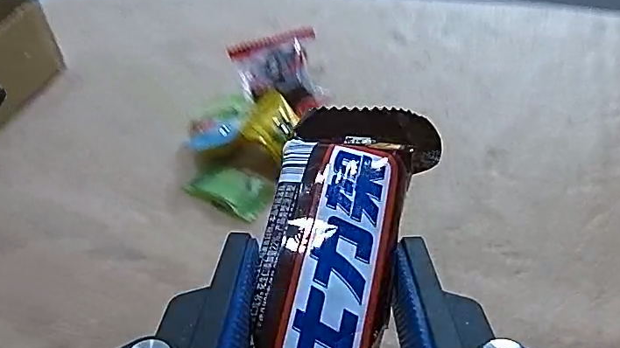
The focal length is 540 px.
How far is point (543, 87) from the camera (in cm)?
30.0
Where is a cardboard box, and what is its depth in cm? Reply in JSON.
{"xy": [6, 37], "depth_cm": 33.8}
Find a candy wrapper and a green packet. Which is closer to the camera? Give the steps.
Candy wrapper: at (322, 297), depth: about 10.0 cm
Green packet: at (239, 191), depth: about 26.5 cm
Depths: 10.0 < 26.5
Closer: candy wrapper
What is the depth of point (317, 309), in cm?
9.9
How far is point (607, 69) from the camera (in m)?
0.303
